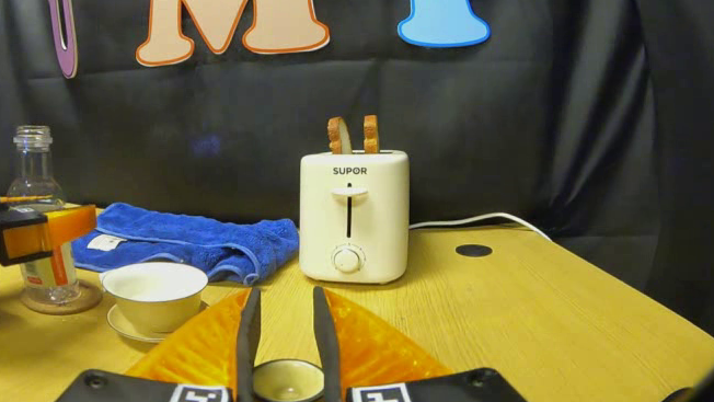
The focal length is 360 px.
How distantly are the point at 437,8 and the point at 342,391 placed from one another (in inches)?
24.38

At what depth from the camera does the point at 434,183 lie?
1.995 feet

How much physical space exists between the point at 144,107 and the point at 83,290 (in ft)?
1.470

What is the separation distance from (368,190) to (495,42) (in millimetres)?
401

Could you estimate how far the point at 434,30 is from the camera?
51.7 centimetres

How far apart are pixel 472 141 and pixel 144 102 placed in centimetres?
63.0

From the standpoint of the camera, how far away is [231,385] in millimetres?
79

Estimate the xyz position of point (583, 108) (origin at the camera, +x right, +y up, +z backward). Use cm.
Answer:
(43.8, 16.6, -53.6)

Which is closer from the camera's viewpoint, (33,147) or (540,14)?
(33,147)

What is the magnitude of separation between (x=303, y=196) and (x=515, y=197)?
41.5 cm

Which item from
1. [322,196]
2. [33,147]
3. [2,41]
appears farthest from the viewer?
[2,41]

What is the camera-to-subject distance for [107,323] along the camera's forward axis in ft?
0.841

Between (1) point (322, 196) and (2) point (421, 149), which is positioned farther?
(2) point (421, 149)

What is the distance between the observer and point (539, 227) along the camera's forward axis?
62.6 centimetres

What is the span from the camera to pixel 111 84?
1.789 ft

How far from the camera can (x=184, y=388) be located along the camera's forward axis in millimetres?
68

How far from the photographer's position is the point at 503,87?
541 mm

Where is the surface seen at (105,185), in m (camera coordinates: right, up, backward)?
(-0.557, 0.016, -0.631)

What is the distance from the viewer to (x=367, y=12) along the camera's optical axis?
0.516 meters

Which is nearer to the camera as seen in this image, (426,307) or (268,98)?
(426,307)

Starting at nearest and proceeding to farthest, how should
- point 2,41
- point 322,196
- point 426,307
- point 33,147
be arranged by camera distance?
point 33,147
point 426,307
point 322,196
point 2,41

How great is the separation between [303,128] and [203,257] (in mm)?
312

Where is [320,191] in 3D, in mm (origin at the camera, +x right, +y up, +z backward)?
(-41, 12, -389)
